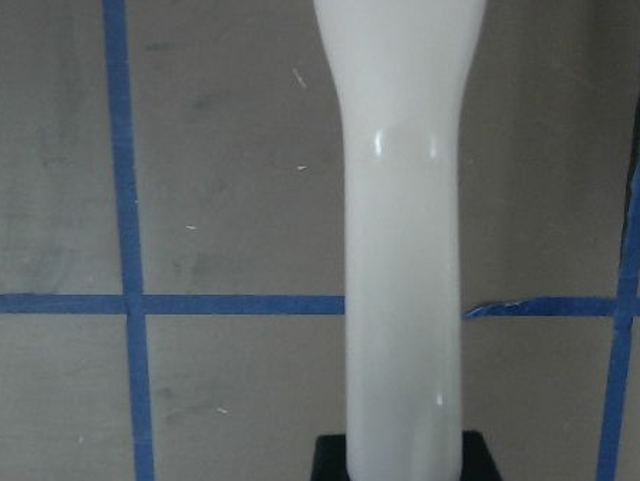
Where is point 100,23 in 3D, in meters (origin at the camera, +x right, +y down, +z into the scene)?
(-0.096, -0.095, 0.292)

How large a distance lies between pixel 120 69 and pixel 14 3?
0.171ft

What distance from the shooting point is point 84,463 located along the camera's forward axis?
346 millimetres

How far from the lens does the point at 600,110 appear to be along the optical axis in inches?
11.40

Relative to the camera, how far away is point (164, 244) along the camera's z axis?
31.6 cm

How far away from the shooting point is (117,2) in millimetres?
290

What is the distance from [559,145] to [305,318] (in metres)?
0.143

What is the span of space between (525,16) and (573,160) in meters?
0.067

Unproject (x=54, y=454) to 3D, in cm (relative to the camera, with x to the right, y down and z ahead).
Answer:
(-13.6, 11.0, 34.6)

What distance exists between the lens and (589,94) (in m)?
0.288

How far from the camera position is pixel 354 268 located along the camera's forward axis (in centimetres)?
13.0

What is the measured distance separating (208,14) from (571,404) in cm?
25.3

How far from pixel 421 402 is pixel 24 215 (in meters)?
0.250

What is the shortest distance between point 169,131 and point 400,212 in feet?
0.659

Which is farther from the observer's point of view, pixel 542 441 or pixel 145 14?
pixel 542 441

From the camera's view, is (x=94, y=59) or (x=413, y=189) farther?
(x=94, y=59)

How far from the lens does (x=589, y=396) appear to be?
1.063 ft

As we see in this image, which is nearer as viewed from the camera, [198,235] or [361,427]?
[361,427]

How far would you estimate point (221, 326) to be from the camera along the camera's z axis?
1.064 feet

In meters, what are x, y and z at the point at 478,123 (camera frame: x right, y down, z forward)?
(0.071, -0.053, 0.294)

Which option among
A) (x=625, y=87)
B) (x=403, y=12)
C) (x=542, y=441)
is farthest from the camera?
(x=542, y=441)

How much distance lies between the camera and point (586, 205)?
301 millimetres

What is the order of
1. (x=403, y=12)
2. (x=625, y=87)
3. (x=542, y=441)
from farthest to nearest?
1. (x=542, y=441)
2. (x=625, y=87)
3. (x=403, y=12)
